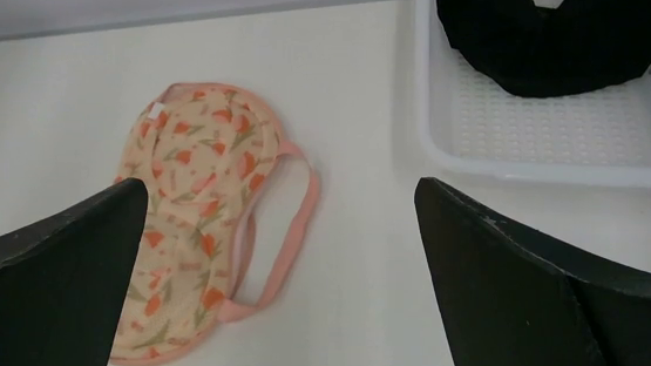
Operator: select one, left or right: which side of the basket near 426,39 is the laundry bag near 191,215 on in the picture?
1. right
2. left
Robot: 2. left
Operator: In the wrist camera image, which vertical direction is the laundry bag near 191,215 from the basket near 426,39? Select down or up.
1. down
2. up
Robot: 1. down
